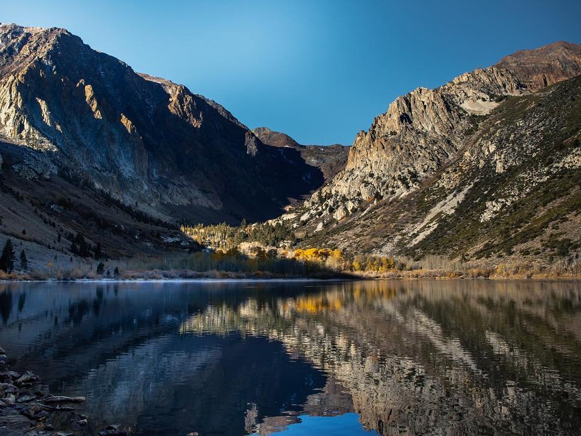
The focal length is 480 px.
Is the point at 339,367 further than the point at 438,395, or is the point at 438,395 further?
the point at 339,367

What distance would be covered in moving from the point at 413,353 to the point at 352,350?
3264 mm

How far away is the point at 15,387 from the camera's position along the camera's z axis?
56.3 feet

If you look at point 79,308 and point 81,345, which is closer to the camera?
point 81,345

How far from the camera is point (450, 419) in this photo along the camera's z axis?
15.2 metres

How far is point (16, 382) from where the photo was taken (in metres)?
17.8

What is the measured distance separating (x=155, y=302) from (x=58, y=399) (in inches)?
1923

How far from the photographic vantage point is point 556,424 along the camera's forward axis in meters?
14.5

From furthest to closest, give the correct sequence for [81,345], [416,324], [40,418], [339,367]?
[416,324]
[81,345]
[339,367]
[40,418]

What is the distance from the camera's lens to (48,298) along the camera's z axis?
62.9 m

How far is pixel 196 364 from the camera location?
2360cm

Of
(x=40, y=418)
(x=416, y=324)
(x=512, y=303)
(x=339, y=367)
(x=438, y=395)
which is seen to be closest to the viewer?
(x=40, y=418)

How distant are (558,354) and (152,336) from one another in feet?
78.0

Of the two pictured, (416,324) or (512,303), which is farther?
(512,303)

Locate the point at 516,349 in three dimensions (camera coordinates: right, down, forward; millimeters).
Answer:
(11889, 6941, 25739)

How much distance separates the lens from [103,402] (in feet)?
55.1

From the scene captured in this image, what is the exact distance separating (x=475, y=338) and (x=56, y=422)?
2371 cm

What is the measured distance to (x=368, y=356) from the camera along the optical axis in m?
24.7

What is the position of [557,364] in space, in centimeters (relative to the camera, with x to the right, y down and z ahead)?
(1206, 664, 2213)

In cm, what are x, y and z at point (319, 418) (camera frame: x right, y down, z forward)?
(94, 663, 1597)

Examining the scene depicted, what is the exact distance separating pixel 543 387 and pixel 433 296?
47.6 metres

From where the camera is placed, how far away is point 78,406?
628 inches

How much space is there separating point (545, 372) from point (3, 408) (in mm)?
20518
